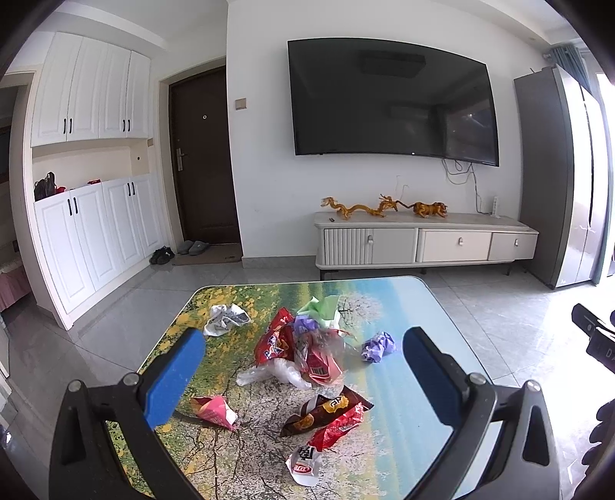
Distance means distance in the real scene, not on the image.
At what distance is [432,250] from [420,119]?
89.0 cm

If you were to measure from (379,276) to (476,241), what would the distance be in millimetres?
745

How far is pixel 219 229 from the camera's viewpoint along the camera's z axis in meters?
2.393

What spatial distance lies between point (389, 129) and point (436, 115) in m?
0.388

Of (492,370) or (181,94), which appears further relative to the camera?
(181,94)

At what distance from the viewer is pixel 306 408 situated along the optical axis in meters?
0.245

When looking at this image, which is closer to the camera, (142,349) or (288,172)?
(142,349)

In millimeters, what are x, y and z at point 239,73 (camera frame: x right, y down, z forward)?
(-476, -1371, 1293)

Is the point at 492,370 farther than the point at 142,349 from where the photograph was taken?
No

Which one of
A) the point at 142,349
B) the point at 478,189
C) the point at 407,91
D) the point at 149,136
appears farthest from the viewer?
the point at 149,136

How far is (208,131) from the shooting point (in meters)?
2.030

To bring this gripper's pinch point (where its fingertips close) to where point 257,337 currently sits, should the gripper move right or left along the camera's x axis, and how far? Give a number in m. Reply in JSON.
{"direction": "left", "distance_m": 0.083}

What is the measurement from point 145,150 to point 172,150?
1.047 feet

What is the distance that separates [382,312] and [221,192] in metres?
2.209

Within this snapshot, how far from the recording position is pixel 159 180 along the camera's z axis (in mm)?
2073

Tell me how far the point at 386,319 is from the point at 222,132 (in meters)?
2.323

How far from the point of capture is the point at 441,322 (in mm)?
385

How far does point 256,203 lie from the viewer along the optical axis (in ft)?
5.427

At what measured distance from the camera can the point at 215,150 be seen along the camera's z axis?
2.099 meters

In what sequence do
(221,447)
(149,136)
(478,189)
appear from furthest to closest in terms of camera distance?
1. (149,136)
2. (478,189)
3. (221,447)

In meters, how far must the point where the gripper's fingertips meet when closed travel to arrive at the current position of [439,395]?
0.084

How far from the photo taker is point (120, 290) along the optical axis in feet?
5.169

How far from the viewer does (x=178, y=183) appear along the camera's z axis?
7.464 feet

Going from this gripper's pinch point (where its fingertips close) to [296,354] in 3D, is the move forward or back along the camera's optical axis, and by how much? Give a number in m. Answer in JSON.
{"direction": "forward", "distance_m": 0.181}

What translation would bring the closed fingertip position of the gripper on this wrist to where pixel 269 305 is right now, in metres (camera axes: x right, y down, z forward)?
(-0.075, 0.064, 0.370)

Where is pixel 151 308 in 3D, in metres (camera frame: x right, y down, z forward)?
(-1.039, 0.332, 1.337)

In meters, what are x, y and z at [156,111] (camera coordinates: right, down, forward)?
(-1.576, -1.571, 1.778)
